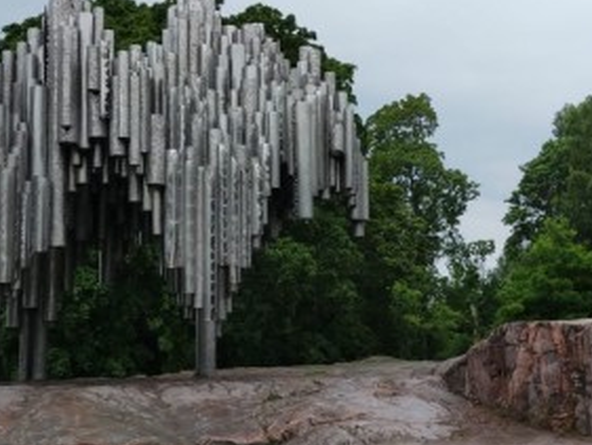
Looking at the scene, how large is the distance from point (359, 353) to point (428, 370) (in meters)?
14.6

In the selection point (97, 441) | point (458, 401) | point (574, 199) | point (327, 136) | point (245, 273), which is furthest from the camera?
point (574, 199)

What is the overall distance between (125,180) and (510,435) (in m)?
7.96

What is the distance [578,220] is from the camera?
124 ft

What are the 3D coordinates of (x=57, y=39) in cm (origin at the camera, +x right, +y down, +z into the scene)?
(-373, -288, 1550)

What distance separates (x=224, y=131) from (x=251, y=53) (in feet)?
7.37

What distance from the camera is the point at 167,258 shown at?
1545cm

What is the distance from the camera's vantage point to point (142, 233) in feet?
62.1

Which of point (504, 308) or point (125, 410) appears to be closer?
point (125, 410)

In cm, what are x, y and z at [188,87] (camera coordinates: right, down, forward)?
(-176, -222, 1617)

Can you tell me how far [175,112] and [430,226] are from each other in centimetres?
2685

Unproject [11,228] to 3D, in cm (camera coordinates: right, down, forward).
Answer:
(-431, 9, 1505)

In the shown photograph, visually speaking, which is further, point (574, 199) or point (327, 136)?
point (574, 199)

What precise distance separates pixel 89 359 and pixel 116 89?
13.0 meters

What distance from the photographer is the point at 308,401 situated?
1448 cm

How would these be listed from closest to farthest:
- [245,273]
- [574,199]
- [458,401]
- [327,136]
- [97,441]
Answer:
[97,441] < [458,401] < [327,136] < [245,273] < [574,199]

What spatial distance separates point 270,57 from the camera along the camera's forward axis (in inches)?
709

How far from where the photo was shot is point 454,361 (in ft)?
53.2

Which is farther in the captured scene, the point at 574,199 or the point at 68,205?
the point at 574,199

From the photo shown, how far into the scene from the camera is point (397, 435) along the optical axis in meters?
13.2

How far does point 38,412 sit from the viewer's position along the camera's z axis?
13.4m

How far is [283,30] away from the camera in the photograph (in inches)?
1143

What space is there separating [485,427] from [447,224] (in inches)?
1162
